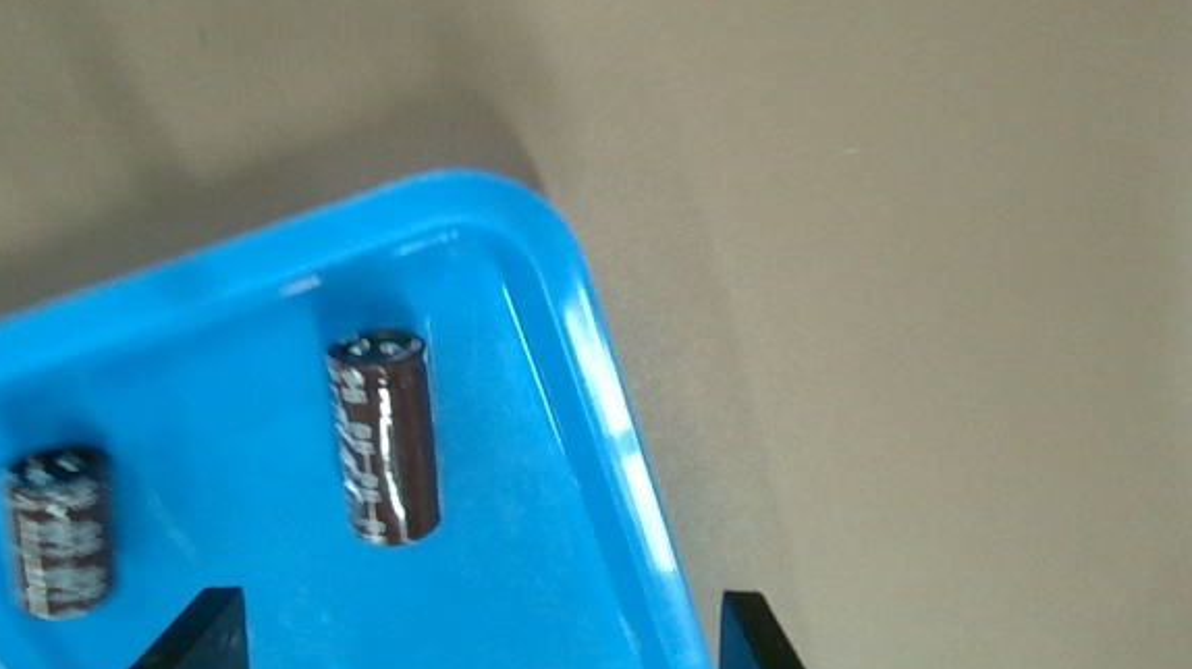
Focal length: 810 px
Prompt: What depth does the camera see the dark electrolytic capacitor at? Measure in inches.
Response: About 9.2 inches

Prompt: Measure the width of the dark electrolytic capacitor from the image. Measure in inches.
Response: About 1.1 inches

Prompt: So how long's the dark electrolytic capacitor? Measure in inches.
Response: About 2.6 inches

